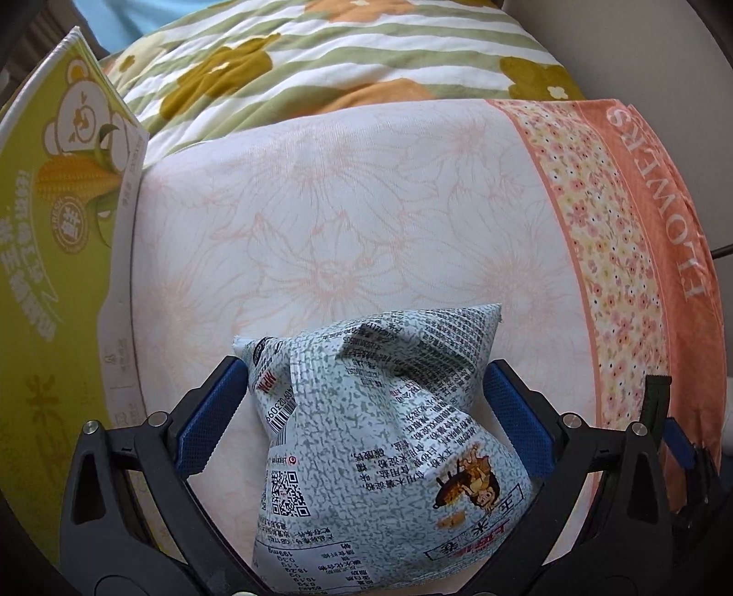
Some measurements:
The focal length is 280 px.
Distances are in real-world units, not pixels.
The direct distance between pixel (294, 442) and pixel (192, 132) works out to 50 cm.
The direct distance between pixel (434, 320) and pixel (575, 127) works out to 23 cm.
The direct distance between pixel (182, 191) and pixel (243, 434) works out to 14 cm.
